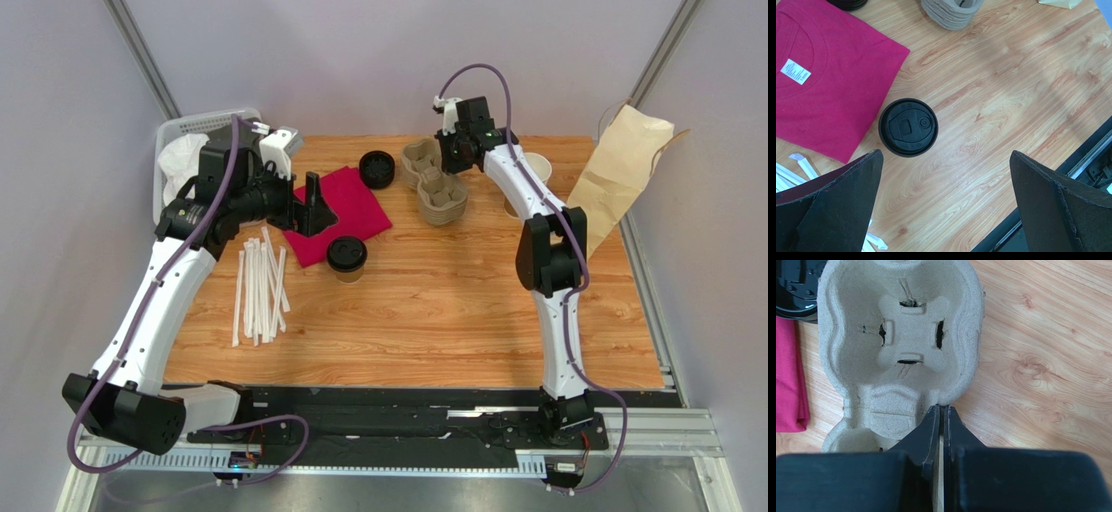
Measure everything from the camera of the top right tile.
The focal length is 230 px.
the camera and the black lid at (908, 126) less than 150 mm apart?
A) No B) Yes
A

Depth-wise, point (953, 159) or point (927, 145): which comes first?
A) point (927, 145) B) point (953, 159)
A

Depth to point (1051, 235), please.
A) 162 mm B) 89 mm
B

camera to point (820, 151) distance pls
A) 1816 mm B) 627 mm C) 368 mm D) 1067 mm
C

